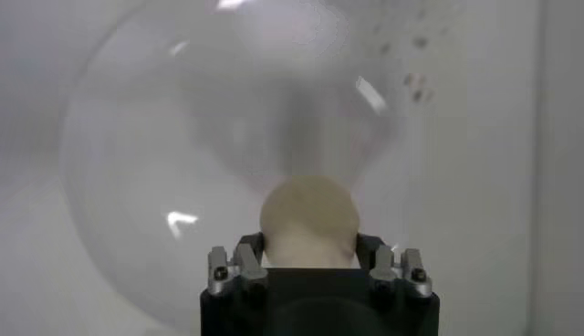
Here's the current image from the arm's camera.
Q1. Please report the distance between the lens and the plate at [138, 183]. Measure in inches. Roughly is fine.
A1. The depth is 10 in.

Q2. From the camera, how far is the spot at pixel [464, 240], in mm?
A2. Approximately 334 mm.

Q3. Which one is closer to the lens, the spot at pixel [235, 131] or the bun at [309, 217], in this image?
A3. The closer one is the bun at [309, 217].

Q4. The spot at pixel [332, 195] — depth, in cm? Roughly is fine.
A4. Roughly 23 cm.

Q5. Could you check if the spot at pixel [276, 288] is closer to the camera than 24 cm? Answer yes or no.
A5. yes

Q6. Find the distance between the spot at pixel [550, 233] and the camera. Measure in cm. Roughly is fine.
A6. 35 cm or so.

